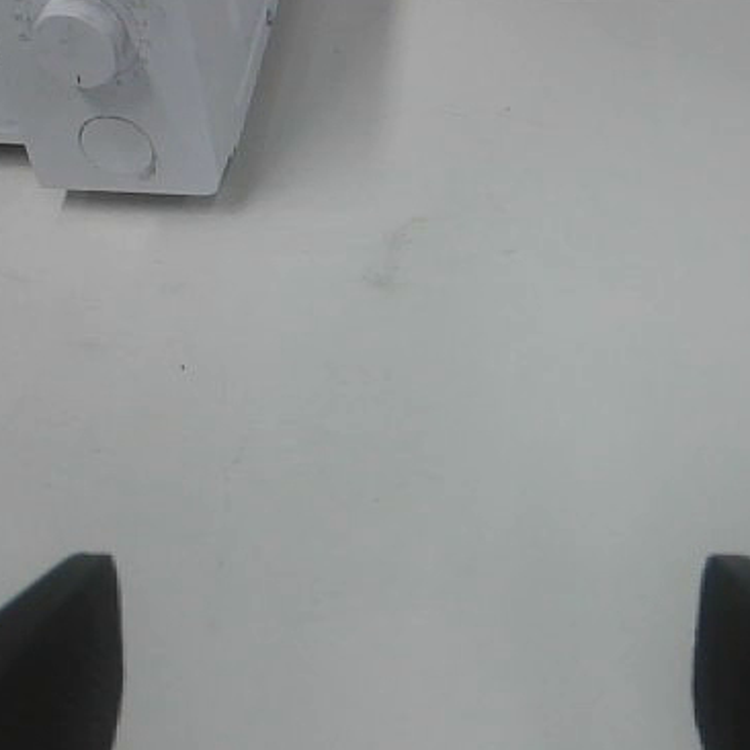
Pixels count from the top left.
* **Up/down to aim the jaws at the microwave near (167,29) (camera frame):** up
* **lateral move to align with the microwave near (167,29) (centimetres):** 10.0 left
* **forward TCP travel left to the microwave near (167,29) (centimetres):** 37.4
